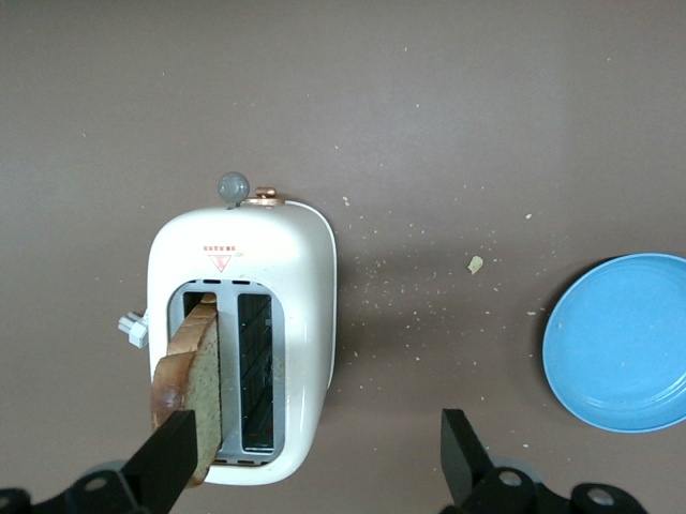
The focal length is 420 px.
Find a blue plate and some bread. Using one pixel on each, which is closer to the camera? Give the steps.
Blue plate: pixel (615, 331), depth ≈ 45.2 cm
Bread: pixel (187, 375), depth ≈ 25.3 cm
Comparison: 25.3 < 45.2
Closer: bread
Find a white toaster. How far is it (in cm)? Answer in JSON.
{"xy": [261, 252], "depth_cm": 29.9}
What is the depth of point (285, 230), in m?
0.30
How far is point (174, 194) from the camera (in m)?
0.46
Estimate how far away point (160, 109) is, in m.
0.45
